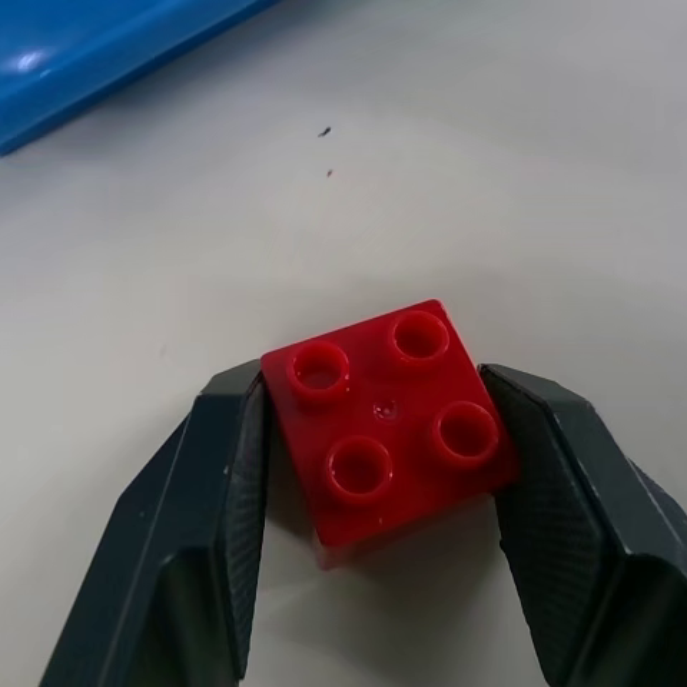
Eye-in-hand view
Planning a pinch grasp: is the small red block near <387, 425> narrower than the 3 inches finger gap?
yes
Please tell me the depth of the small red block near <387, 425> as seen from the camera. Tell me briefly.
3.4 inches, roughly.
